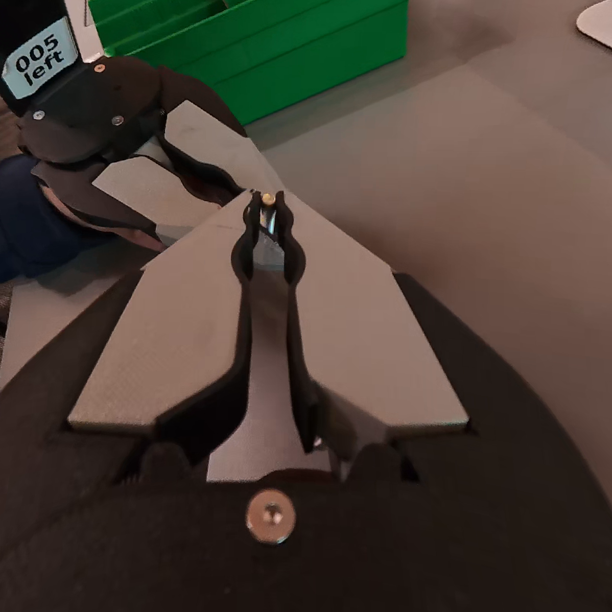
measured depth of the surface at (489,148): 0.27 meters
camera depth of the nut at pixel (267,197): 0.13 meters
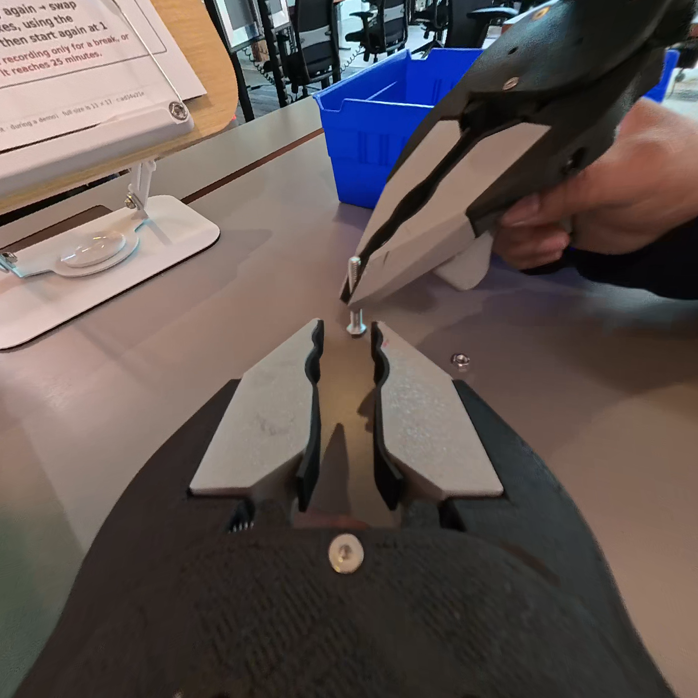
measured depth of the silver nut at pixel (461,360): 0.21 meters
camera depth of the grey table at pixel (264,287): 0.27 meters
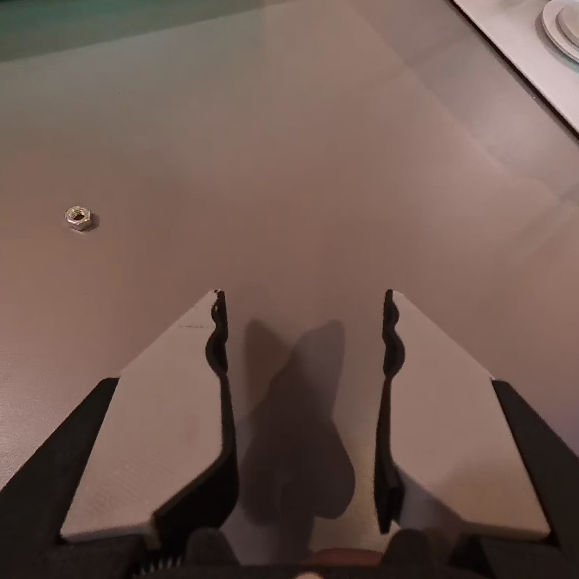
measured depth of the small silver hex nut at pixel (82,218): 0.19 meters
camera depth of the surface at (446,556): 0.06 meters
